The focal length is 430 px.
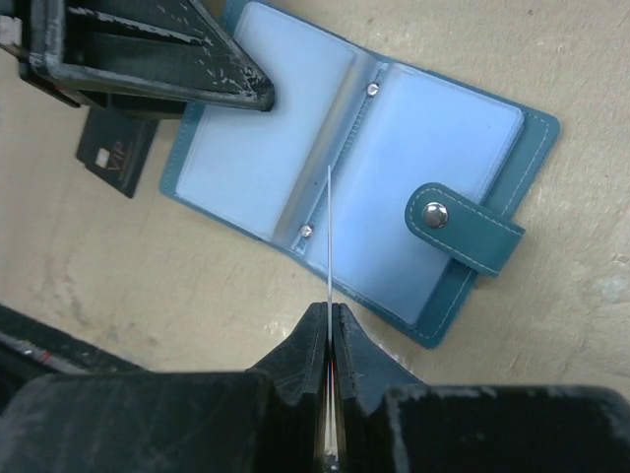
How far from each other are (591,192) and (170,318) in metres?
0.225

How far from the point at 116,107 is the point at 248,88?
73mm

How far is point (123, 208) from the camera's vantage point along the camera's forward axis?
0.905 ft

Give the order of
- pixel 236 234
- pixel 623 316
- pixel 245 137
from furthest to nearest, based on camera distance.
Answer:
1. pixel 236 234
2. pixel 245 137
3. pixel 623 316

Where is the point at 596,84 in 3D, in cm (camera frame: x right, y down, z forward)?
(10.5, -5.7, 15.4)

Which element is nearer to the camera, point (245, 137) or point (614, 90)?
point (614, 90)

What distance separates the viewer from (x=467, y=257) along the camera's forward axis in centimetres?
15.3

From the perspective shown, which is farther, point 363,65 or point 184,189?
point 184,189

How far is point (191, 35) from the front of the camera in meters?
0.179

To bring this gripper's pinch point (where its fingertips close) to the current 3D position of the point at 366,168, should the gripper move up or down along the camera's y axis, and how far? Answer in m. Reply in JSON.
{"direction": "up", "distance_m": 0.057}

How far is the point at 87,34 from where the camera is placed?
0.170 metres

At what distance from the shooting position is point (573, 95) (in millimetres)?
157

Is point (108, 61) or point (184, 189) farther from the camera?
point (184, 189)

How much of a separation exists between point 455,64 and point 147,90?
0.418 feet

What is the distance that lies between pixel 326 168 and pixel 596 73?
11.2 cm

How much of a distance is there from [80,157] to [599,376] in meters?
0.317

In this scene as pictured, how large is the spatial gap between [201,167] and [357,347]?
0.138m

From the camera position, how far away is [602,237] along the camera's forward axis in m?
0.153

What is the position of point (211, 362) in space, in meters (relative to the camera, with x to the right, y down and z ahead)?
(-0.058, 0.071, 0.242)

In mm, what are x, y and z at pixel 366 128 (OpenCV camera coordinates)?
(23, -47, 186)

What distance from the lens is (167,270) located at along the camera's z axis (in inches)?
10.15

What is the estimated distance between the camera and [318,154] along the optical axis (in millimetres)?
193

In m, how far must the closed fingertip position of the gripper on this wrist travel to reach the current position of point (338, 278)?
0.046

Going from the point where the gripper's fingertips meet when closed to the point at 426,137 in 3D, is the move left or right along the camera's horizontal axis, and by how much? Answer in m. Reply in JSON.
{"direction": "right", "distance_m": 0.040}

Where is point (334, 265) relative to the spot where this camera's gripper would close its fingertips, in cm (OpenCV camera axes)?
(0.3, -1.5, 4.5)

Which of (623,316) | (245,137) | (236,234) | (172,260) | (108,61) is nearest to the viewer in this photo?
(623,316)

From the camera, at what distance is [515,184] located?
0.528ft
